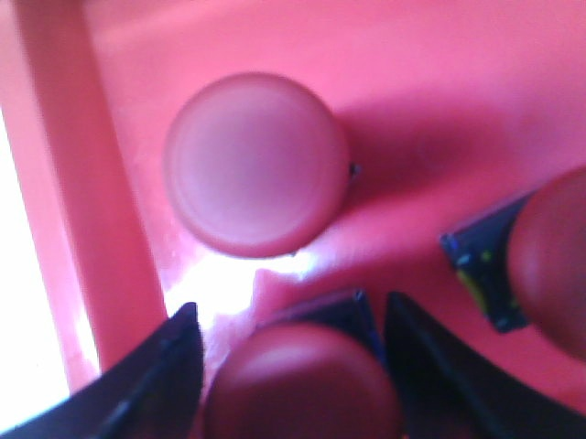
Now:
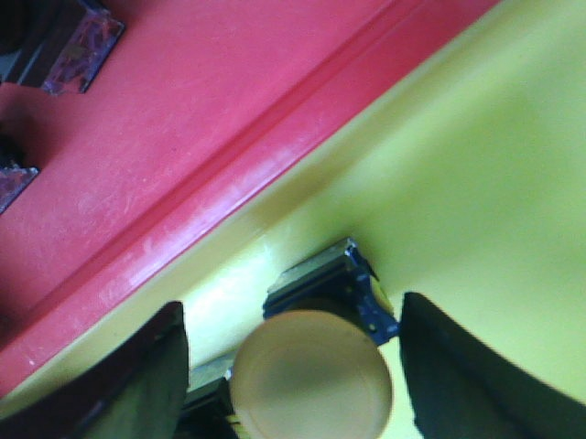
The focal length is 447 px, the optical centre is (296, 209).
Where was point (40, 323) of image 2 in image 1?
out of view
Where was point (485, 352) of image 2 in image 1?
on the gripper
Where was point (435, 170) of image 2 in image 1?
out of view
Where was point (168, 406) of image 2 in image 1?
on the gripper
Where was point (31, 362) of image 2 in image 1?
out of view
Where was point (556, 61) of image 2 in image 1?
out of view
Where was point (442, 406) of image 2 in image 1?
on the gripper
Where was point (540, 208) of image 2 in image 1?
out of view
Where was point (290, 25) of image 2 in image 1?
out of view
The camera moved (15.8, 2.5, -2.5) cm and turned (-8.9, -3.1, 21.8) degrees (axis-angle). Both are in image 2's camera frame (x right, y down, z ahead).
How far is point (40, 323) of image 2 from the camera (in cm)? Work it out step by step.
In image 1: out of view, so can't triangulate
Estimated depth ≈ 15.8 cm
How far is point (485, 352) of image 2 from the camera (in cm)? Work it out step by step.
In image 1: it moves with the camera, so can't triangulate
Estimated depth ≈ 8.5 cm
